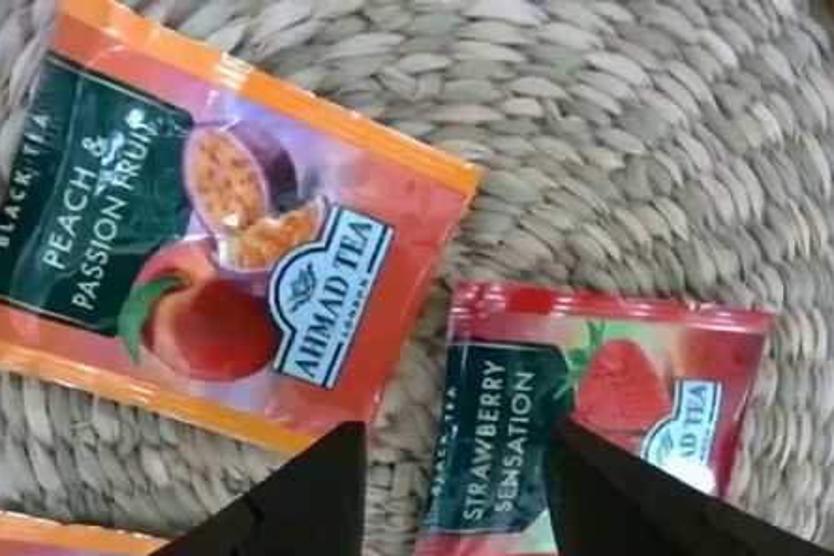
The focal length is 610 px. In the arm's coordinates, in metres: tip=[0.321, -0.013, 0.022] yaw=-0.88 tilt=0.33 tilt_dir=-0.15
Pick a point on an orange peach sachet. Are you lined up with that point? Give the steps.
Orange peach sachet: pixel (209, 224)
Going straight down, the gripper lands at: (437, 429)
Offset right in the image: about -0.043 m
Offset up in the image: about 0.041 m
Image right, in the arm's axes = (cos(yaw), sin(yaw)) = (cos(-0.88), sin(-0.88)) = (0.637, -0.771)
Image up, in the arm's axes = (-sin(yaw), cos(yaw)) = (0.771, 0.637)
Move = offset right * image right + offset up * image up = -0.043 * (0.637, -0.771) + 0.041 * (0.771, 0.637) = (0.004, 0.059) m
Target = tip + move = (0.321, -0.013) + (0.004, 0.059) = (0.325, 0.046) m
Length of the move = sqrt(0.004^2 + 0.059^2) = 0.059 m
Lined up (within 0.02 m)? 0.059 >= 0.02, so no
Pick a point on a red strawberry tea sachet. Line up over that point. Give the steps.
Red strawberry tea sachet: pixel (617, 386)
Going straight down, the gripper lands at: (437, 429)
Offset right in the image: about 0.039 m
Offset up in the image: about 0.008 m
Image right, in the arm's axes = (cos(yaw), sin(yaw)) = (cos(-0.88), sin(-0.88)) = (0.637, -0.771)
Image up, in the arm's axes = (-sin(yaw), cos(yaw)) = (0.771, 0.637)
Move = offset right * image right + offset up * image up = 0.039 * (0.637, -0.771) + 0.008 * (0.771, 0.637) = (0.031, -0.025) m
Target = tip + move = (0.321, -0.013) + (0.031, -0.025) = (0.352, -0.038) m
Length of the move = sqrt(0.031^2 + (-0.025)^2) = 0.040 m
Lined up before the move (within 0.02 m)? 0.040 >= 0.02, so no
